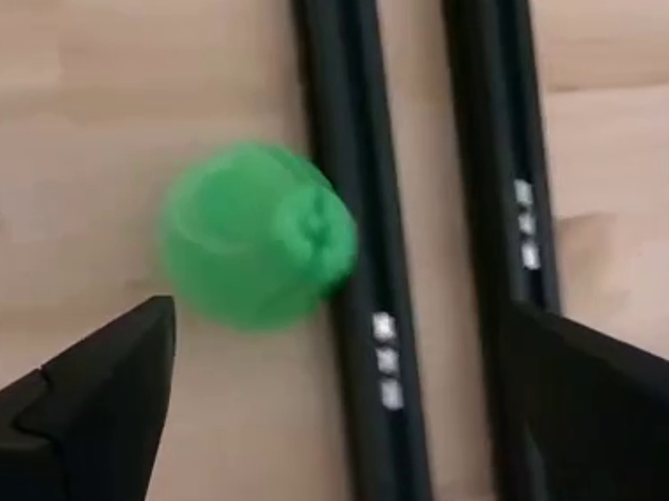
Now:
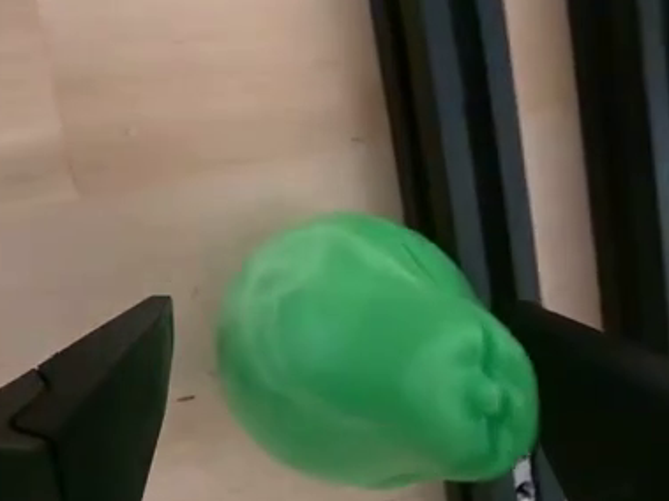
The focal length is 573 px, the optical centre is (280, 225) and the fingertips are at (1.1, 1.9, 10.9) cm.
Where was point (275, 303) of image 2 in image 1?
[199, 185]
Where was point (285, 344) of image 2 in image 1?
[200, 207]
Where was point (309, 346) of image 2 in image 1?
[216, 207]
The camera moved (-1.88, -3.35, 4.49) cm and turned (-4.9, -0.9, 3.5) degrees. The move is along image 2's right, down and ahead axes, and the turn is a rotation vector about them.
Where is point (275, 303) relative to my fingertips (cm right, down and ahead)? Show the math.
In image 1: (199, 185)
Lens distortion: small
Corrected for the turn = (199, 185) rotated by (4.9, 0.9, -3.5) degrees = (204, 140)
Shift in y = 140 - 303 = -163 px
Pixels from centre = 140 - 225 = -85 px
Depth = (focal length * move down - pixels from centre * move ahead) / shift = (573 * (-3.35) - (-85) * 4.49) / (-163) = (-1919.55 - (-381.65)) / (-163) = -1537.9 / (-163) = 9.4 cm
Right of the camera = (x - centre x) * depth / focal length = (275 - 280) * 9.4 / 573 = -0.1 cm
Down from the camera = (y - centre y) * depth / focal length = (303 - 225) * 9.4 / 573 = 1.3 cm
Offset = (right, down, depth) - fingertips = (-0.1, 1.3, 9.4) - (1.1, 1.9, 10.9) = (-1.2, -0.6, -1.5) cm
Would closing now pinch that exact spot? maybe
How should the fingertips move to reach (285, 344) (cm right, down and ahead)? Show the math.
In image 1: (200, 207)
Lens distortion: small
Corrected for the turn = (200, 207) rotated by (4.9, 0.9, -3.5) degrees = (206, 162)
Shift in y = 162 - 344 = -182 px
Pixels from centre = 162 - 225 = -63 px
Depth = (focal length * move down - pixels from centre * move ahead) / shift = (573 * (-3.35) - (-63) * 4.49) / (-182) = (-1919.55 - (-282.87)) / (-182) = -1636.68 / (-182) = 9.0 cm
Right of the camera = (x - centre x) * depth / focal length = (285 - 280) * 9.0 / 573 = 0.1 cm
Down from the camera = (y - centre y) * depth / focal length = (344 - 225) * 9.0 / 573 = 1.9 cm
Offset = (right, down, depth) - fingertips = (0.1, 1.9, 9.0) - (1.1, 1.9, 10.9) = (-1.0, 0.0, -1.9) cm
Would closing now pinch that exact spot? yes
